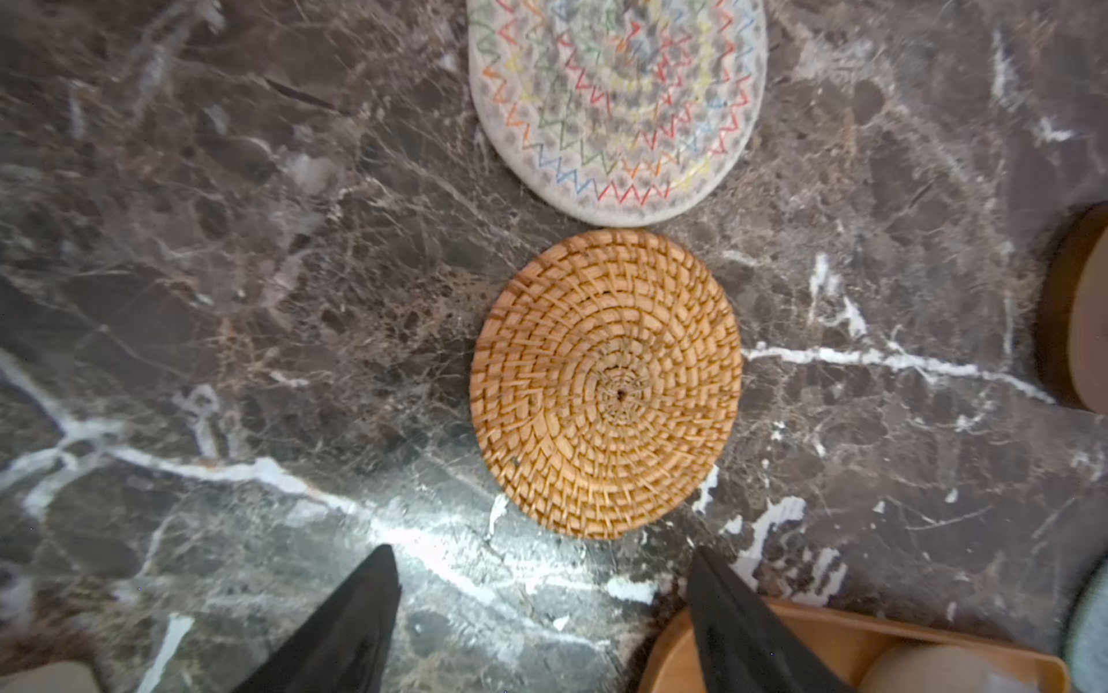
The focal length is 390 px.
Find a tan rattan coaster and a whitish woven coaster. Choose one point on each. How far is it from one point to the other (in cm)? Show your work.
Tan rattan coaster: at (609, 359), depth ≈ 14.0 cm
Whitish woven coaster: at (617, 90), depth ≈ 12.5 cm
Difference in the image plane ≈ 8.1 cm
Depth difference = 14.0 - 12.5 = 1.5 cm
Total distance = √(difference in the image plane² + depth difference²) = √(8.1² + 1.5²) = 8.2 cm
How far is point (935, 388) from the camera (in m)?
0.19
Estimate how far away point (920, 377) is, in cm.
18.6
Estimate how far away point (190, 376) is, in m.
0.11
